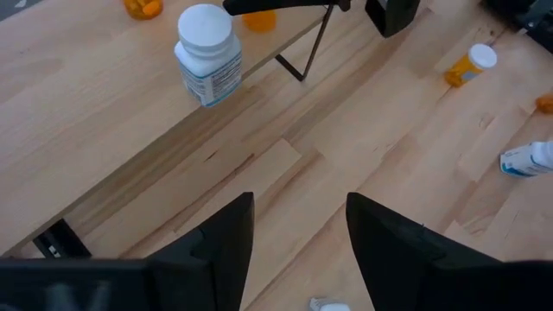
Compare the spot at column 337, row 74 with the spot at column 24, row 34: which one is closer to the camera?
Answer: The spot at column 24, row 34.
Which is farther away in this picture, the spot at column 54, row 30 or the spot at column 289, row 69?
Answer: The spot at column 289, row 69.
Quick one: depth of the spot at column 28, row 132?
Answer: ~24.4 cm.
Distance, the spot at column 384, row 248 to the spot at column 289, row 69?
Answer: ~42.8 cm.
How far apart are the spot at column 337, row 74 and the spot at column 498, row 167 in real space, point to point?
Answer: ~31.3 cm.
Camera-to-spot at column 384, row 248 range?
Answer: ~7.6 cm.
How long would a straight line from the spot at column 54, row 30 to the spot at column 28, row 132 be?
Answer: ~10.8 cm.
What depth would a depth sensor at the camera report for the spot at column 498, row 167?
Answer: ~46.5 cm.
